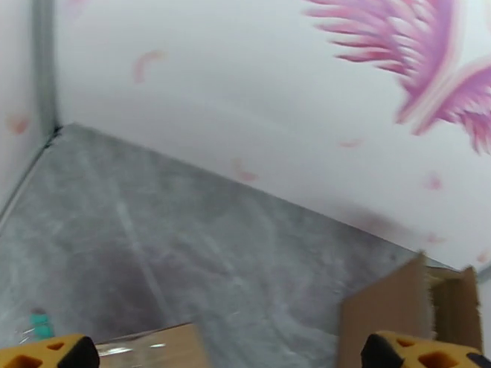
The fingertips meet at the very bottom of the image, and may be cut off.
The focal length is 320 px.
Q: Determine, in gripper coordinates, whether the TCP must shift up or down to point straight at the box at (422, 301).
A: down
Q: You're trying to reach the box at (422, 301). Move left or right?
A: right
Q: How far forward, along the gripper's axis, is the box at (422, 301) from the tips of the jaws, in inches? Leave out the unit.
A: 7.5
